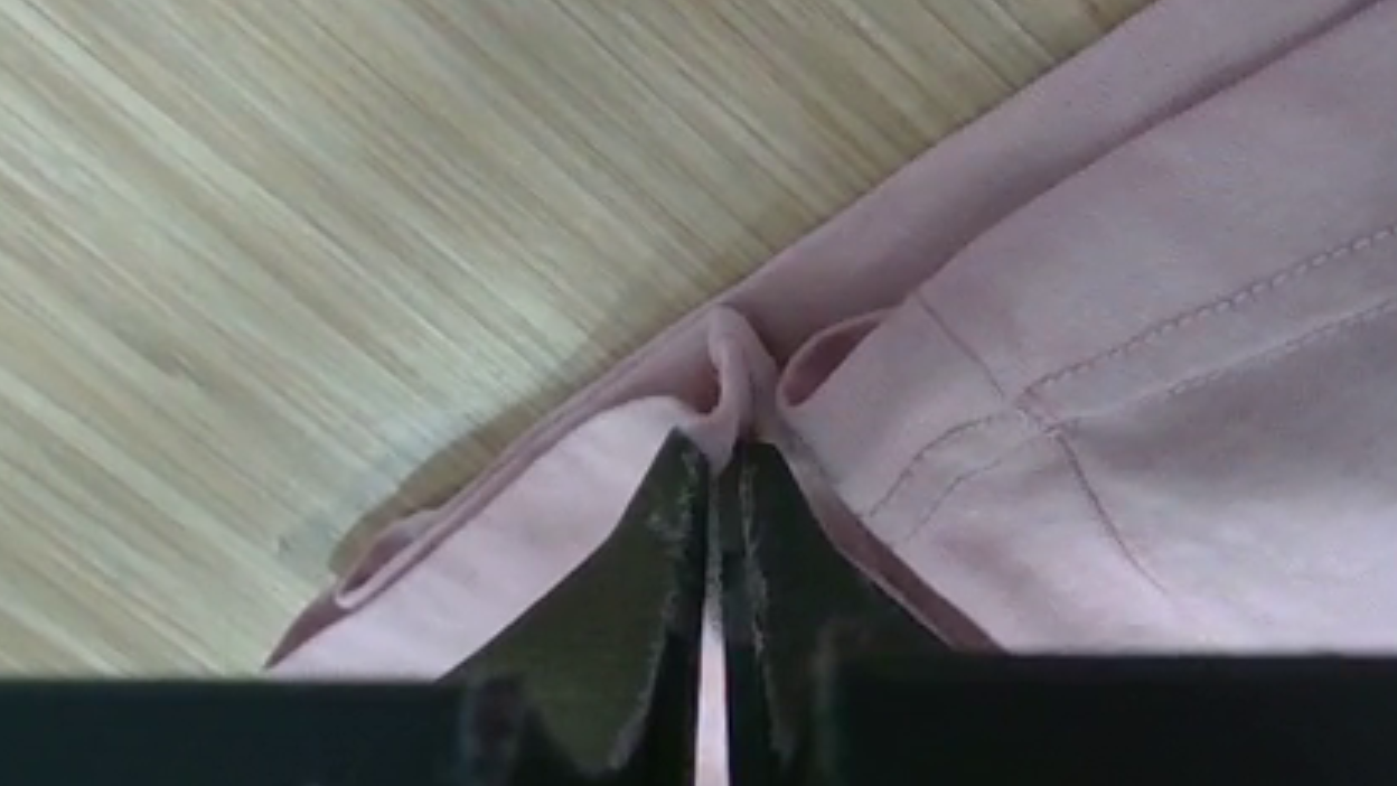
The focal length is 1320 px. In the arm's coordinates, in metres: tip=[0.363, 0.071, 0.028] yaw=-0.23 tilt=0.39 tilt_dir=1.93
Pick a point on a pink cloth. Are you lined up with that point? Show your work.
Pink cloth: pixel (1371, 310)
Where the gripper would land: (745, 408)
Gap right in the image ≈ 0.063 m
Gap up in the image ≈ 0.028 m
Image right, in the arm's axes = (cos(yaw), sin(yaw)) = (cos(-0.23), sin(-0.23)) = (0.974, -0.228)
Image up, in the arm's axes = (-sin(yaw), cos(yaw)) = (0.228, 0.974)
Move = gap right × image right + gap up × image up = 0.063 × (0.974, -0.228) + 0.028 × (0.228, 0.974) = (0.068, 0.013) m
Goal = tip + move = (0.363, 0.071) + (0.068, 0.013) = (0.431, 0.084) m
Length of the move = √(0.068² + 0.013²) = 0.069 m
Lined up (within 0.02 m)? 0.069 ≥ 0.02, so no
